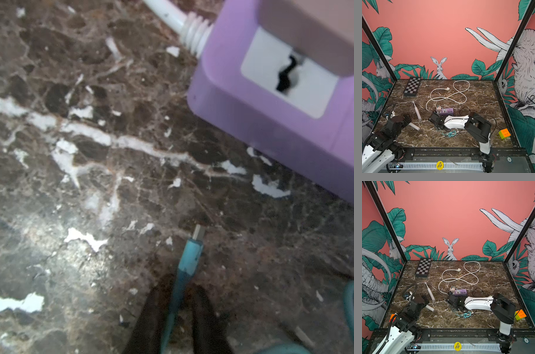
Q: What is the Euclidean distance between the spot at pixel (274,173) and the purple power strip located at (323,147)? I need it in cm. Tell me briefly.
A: My estimate is 3.1 centimeters.
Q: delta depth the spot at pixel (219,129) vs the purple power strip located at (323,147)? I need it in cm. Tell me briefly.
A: 2.7 centimeters behind.
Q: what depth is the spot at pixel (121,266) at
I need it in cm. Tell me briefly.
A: I'd estimate 9.4 centimeters.
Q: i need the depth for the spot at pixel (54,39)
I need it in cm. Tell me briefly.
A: About 9.3 centimeters.
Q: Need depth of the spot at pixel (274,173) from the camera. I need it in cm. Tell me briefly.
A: Maybe 10.2 centimeters.
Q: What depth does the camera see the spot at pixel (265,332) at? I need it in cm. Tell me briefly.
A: Somewhere near 10.1 centimeters.
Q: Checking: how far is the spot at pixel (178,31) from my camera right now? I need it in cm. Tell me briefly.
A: About 8.8 centimeters.
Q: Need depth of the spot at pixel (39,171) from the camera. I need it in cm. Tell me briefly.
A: Roughly 9.2 centimeters from the viewpoint.
